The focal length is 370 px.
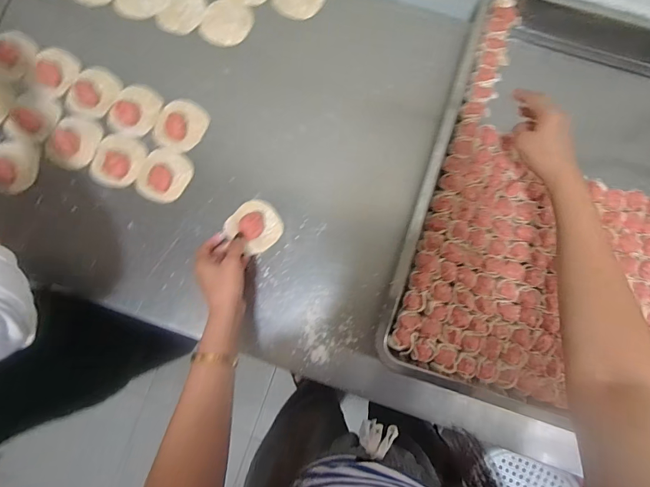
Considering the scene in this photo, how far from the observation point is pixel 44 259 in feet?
1.899

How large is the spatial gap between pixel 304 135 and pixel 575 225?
1.303ft

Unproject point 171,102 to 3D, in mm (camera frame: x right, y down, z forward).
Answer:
(-237, -220, 596)

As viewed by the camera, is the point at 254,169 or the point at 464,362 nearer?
the point at 464,362

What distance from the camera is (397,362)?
1.581ft

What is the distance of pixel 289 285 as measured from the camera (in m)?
0.549

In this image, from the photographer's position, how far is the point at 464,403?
50.5 centimetres

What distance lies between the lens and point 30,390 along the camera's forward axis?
61.6 centimetres

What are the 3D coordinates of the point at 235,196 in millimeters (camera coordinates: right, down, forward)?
(-134, -71, 571)

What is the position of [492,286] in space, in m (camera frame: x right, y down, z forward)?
(0.234, 0.060, 0.497)

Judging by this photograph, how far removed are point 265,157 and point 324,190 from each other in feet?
0.343

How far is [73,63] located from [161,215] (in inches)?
10.94

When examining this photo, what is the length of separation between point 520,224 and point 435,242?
0.126 metres

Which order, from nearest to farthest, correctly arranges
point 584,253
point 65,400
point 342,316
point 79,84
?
point 584,253 → point 342,316 → point 79,84 → point 65,400

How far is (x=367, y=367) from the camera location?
0.526 metres

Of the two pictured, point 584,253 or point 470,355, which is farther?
point 470,355

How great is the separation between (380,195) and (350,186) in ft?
0.161

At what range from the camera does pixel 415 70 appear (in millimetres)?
573

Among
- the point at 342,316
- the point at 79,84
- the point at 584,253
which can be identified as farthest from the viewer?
the point at 79,84

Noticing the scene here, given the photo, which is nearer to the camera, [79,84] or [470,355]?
[470,355]

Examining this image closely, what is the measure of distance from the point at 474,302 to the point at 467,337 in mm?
49

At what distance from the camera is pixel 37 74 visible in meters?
0.604

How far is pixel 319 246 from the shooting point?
555mm
